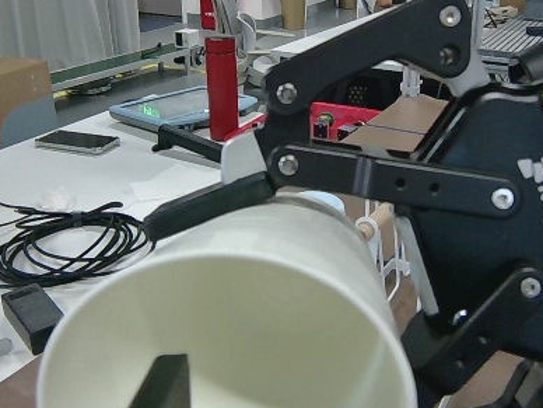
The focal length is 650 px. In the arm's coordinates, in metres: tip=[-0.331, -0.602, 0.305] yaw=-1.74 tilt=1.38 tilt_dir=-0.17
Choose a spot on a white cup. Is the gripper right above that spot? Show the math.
White cup: at (270, 297)
Spot straight below the gripper: (378, 371)
Gap right in the picture ~ -0.027 m
Gap up in the picture ~ 0.010 m
Picture right, in the arm's axes = (cos(yaw), sin(yaw)) = (cos(-1.74), sin(-1.74)) = (-0.168, -0.986)
Picture up, in the arm's axes = (-sin(yaw), cos(yaw)) = (0.986, -0.168)
Move = gap right * picture right + gap up * picture up = -0.027 * (-0.168, -0.986) + 0.010 * (0.986, -0.168) = (0.014, 0.025) m
Goal = tip + move = (-0.331, -0.602) + (0.014, 0.025) = (-0.317, -0.577) m
Distance to move = sqrt(0.014**2 + 0.025**2) = 0.029 m
Lined up (within 0.02 m)? 0.029 >= 0.02, so no
